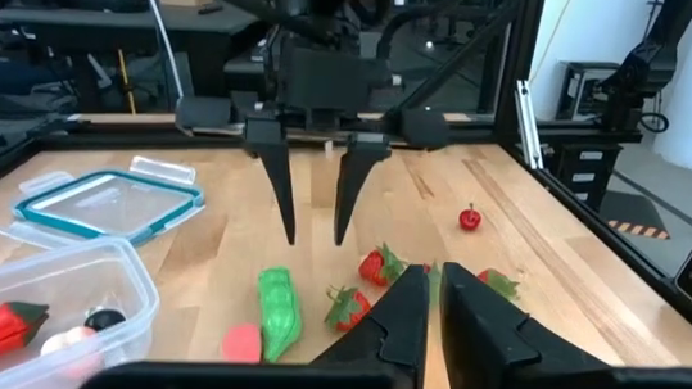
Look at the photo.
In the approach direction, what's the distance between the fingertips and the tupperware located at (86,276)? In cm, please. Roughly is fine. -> 19 centimeters
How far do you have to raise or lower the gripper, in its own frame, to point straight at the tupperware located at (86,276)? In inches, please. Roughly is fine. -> 4 inches down
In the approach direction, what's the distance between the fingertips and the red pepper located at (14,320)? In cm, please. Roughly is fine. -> 14 centimeters
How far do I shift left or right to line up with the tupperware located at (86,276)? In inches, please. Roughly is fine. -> 10 inches to the left
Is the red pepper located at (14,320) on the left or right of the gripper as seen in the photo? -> left
